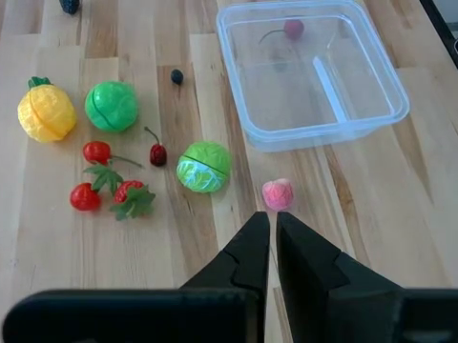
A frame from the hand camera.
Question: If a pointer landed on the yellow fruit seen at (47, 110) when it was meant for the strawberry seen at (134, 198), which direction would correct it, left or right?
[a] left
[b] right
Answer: [b]

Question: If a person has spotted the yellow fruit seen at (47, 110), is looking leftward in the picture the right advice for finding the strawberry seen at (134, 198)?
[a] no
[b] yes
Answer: [a]

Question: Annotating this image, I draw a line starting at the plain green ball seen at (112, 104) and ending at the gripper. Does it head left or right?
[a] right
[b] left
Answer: [a]

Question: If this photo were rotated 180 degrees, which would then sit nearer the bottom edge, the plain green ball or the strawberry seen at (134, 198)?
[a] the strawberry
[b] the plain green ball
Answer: [b]

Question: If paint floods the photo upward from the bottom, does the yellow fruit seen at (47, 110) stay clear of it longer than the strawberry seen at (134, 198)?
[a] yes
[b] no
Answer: [a]

